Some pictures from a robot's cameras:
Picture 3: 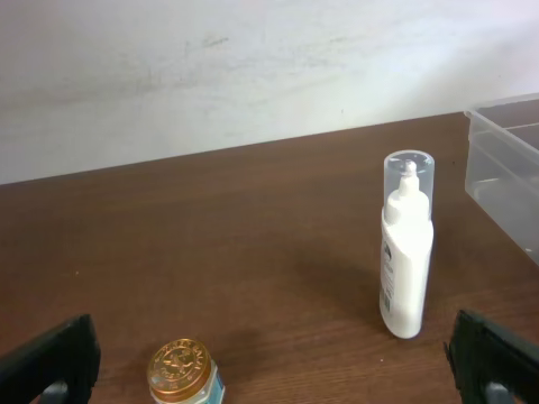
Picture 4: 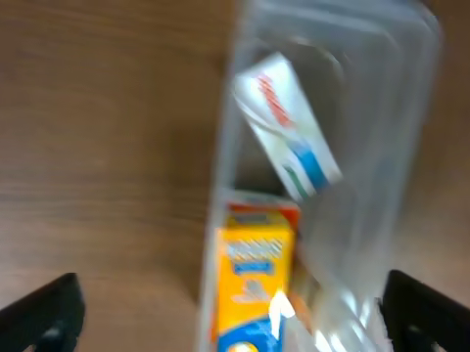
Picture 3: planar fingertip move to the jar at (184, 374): left 55mm / down 117mm
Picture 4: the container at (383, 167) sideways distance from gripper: right 157mm
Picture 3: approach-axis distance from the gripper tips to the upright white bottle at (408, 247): 119mm
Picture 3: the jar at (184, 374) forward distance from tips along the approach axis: 80mm
